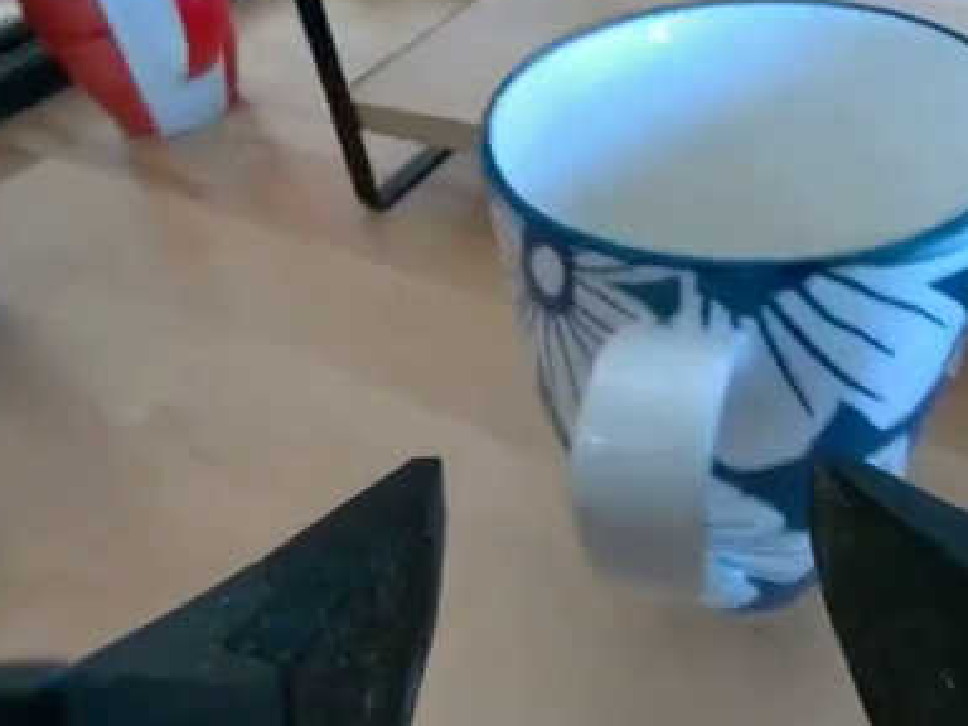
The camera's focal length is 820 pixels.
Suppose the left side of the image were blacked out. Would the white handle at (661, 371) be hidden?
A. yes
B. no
B
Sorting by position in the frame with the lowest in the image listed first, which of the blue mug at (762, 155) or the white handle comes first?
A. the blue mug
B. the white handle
B
